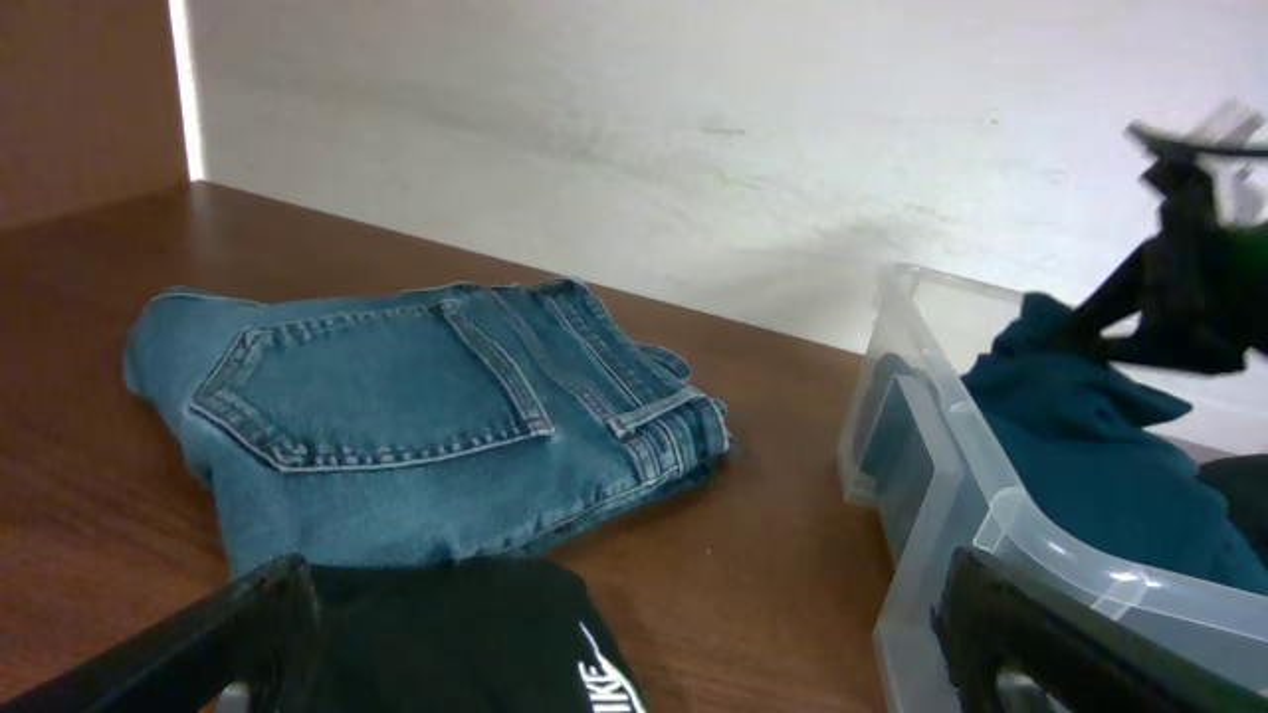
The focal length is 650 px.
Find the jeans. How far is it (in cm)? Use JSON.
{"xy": [424, 426], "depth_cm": 31.1}
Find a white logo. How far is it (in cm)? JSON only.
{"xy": [615, 684], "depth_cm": 23.1}
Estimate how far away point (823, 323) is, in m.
0.622
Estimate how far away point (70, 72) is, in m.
0.523
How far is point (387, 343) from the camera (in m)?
0.359
